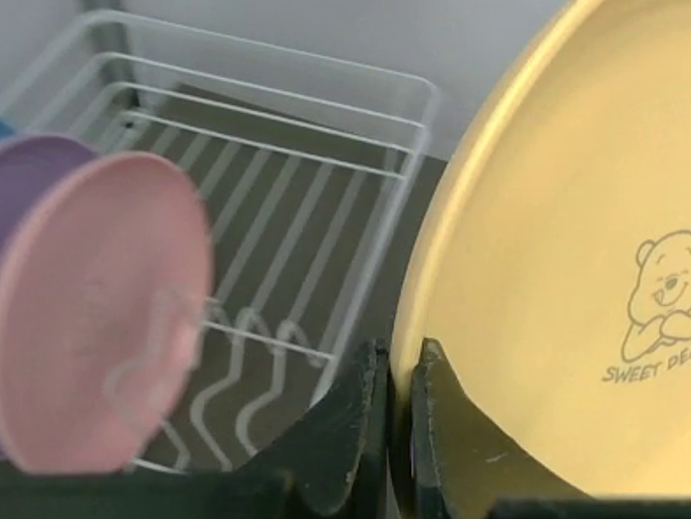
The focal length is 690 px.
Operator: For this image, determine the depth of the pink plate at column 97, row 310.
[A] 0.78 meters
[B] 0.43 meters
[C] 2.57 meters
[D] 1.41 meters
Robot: [B]
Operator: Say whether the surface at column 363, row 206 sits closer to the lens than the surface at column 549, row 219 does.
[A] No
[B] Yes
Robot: [A]
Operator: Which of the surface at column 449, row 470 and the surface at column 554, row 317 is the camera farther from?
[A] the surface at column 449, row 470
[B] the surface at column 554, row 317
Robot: [B]
